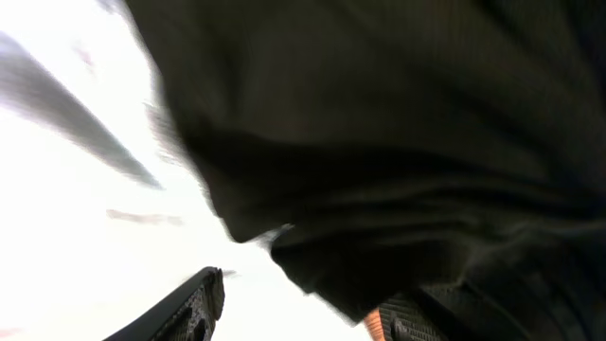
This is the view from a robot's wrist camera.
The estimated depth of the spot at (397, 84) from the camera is 10.4cm.
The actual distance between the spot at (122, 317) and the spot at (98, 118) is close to 8.6cm.
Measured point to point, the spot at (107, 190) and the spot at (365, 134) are 9.7cm apart.
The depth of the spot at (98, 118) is 10.3cm.
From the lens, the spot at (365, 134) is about 10.9cm away.
